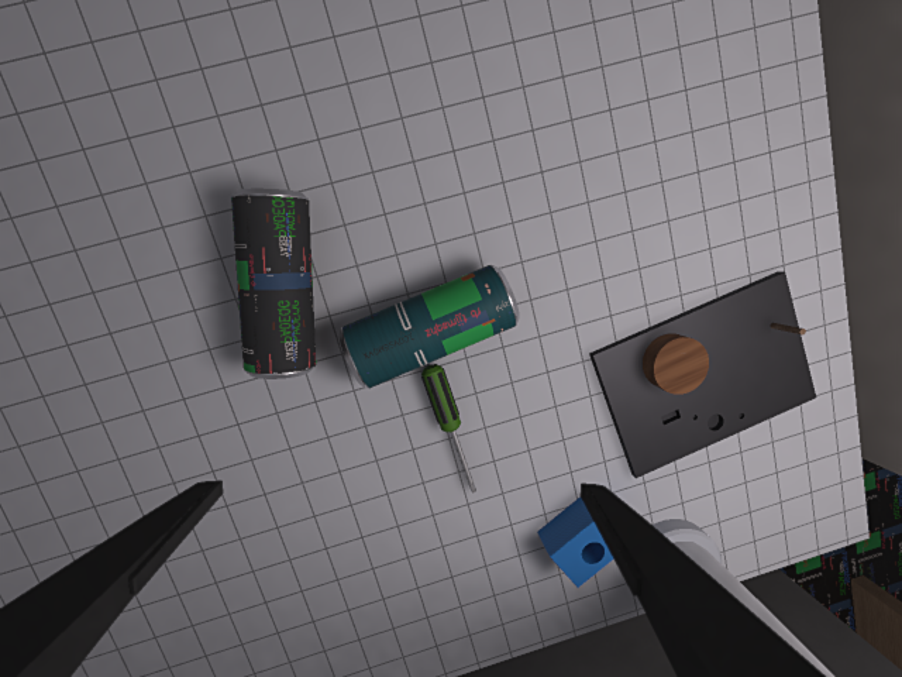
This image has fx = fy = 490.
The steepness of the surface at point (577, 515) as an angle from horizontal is 90 degrees.
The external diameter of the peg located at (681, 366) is 5.0cm.
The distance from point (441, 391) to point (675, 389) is 20.2cm.
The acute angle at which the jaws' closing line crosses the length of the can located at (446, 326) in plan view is 23 degrees.
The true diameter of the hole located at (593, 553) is 2.1cm.
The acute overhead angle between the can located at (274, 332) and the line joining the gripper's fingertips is 89 degrees.
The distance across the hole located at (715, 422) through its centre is 1.6cm.
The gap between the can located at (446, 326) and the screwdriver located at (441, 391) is 1.0cm.
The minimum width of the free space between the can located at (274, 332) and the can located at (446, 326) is 1.9cm.
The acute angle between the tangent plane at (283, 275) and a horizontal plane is 25 degrees.
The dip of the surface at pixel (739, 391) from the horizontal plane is 0 degrees.
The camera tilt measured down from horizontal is 78 degrees.
